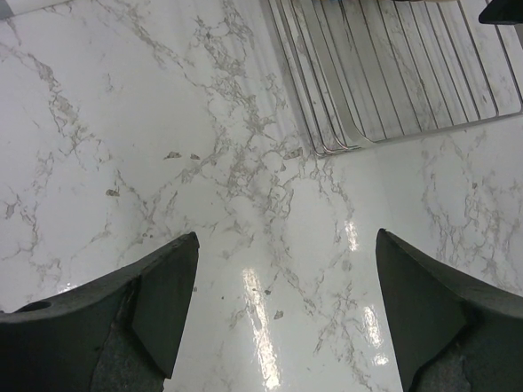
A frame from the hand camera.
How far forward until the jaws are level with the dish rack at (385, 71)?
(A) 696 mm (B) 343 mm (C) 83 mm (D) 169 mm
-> (B) 343 mm
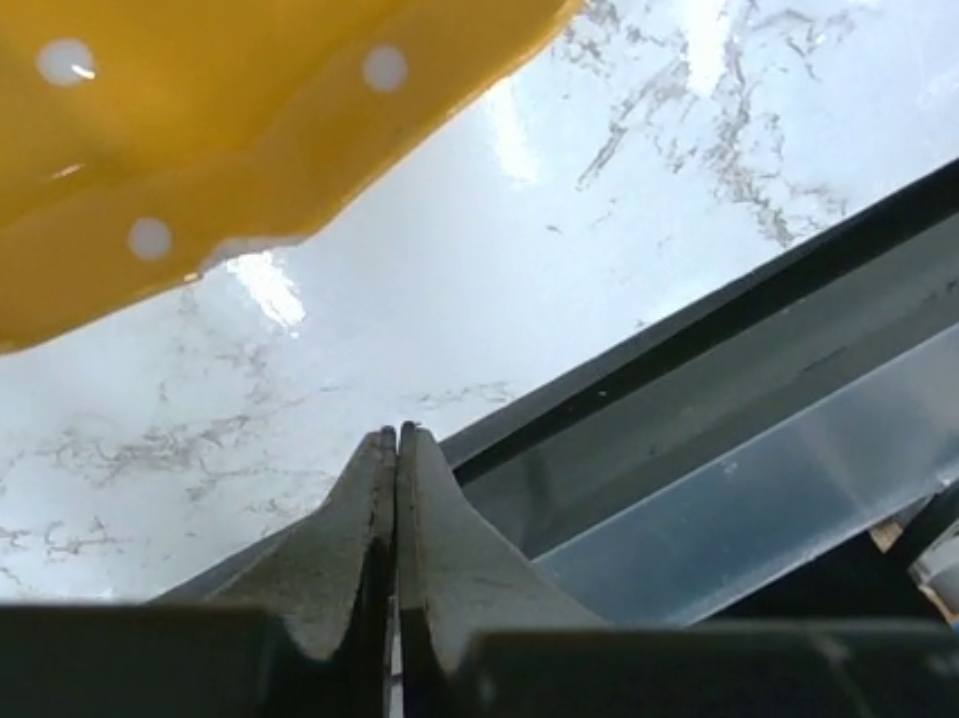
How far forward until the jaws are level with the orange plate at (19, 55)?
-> 20 mm.
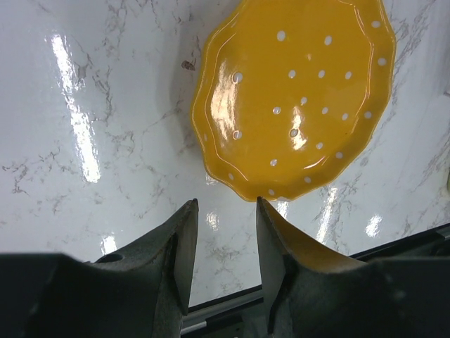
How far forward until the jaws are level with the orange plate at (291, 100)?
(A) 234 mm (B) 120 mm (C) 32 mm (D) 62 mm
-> (B) 120 mm
